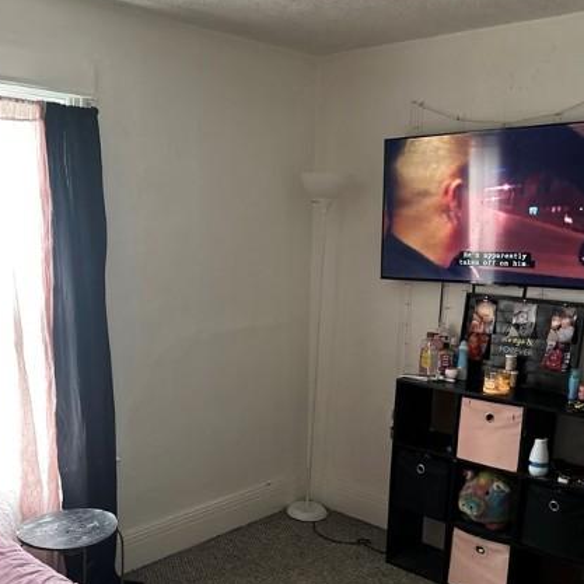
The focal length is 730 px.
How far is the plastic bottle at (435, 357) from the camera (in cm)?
346.5
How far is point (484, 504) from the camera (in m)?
3.197
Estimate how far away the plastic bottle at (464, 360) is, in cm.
334.4
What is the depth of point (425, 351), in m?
3.494
